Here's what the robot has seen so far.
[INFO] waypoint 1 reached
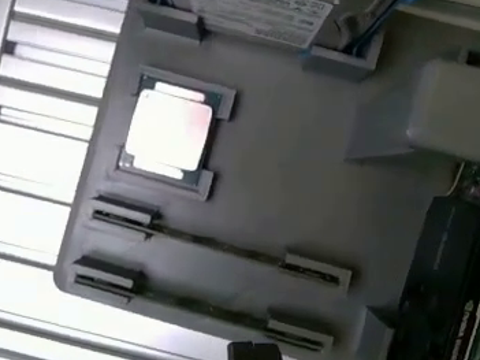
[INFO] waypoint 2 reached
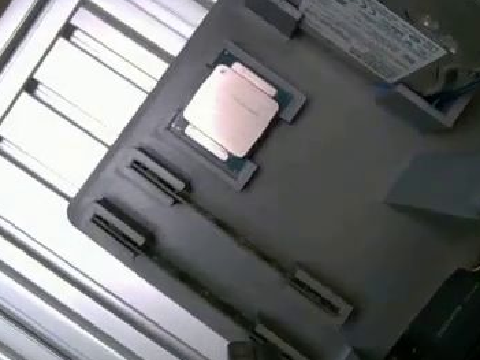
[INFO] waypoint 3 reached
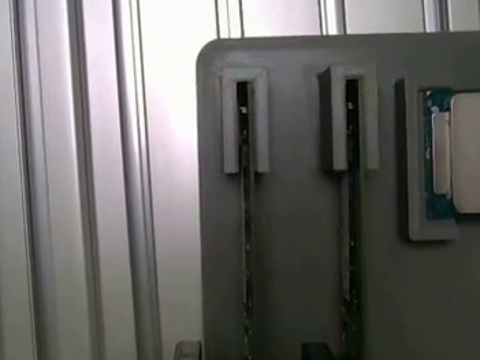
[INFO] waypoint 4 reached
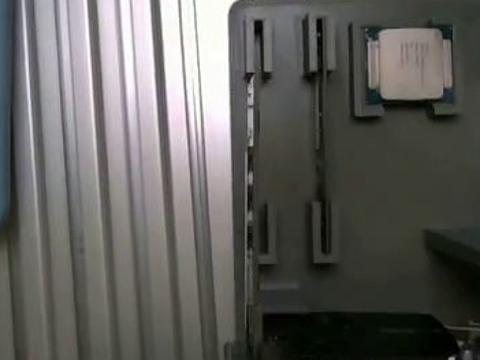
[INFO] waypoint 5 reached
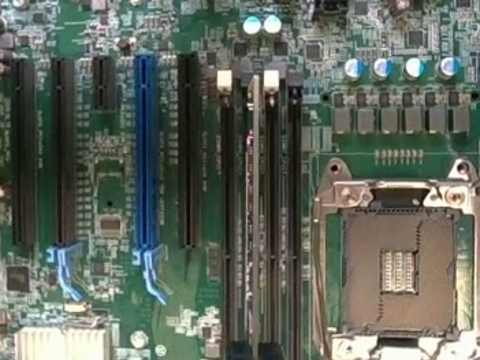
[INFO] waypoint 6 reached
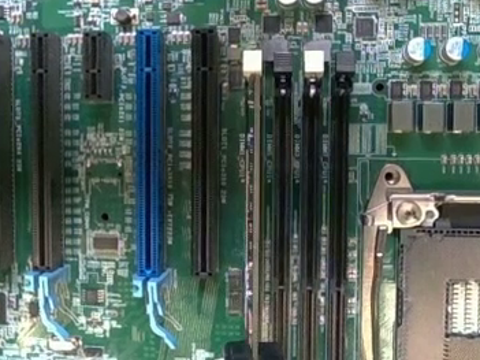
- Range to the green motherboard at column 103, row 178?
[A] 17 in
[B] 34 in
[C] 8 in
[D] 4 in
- C
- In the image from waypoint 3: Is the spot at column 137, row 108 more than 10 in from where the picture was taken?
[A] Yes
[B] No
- B
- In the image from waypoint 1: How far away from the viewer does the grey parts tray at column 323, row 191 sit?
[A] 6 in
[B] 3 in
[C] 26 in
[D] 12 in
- D
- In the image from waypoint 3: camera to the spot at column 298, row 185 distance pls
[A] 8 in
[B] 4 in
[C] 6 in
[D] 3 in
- A
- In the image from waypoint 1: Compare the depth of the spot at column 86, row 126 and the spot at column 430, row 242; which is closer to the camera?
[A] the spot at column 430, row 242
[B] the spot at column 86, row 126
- A
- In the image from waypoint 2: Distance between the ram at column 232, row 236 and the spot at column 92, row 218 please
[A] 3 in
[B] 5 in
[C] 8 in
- A
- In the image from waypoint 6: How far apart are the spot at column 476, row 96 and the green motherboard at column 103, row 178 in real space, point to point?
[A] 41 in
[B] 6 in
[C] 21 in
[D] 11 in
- B
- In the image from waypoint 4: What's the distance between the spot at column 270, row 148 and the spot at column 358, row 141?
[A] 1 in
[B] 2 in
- B
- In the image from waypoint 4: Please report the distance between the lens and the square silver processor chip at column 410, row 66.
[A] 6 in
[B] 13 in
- B
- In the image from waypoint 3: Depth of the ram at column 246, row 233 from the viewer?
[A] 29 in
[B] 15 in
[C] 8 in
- C
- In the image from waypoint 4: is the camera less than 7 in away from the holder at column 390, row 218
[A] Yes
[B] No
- B
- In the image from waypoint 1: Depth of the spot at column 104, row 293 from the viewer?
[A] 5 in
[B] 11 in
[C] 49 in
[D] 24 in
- B
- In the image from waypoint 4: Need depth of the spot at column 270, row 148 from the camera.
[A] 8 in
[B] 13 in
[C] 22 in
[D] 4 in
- B
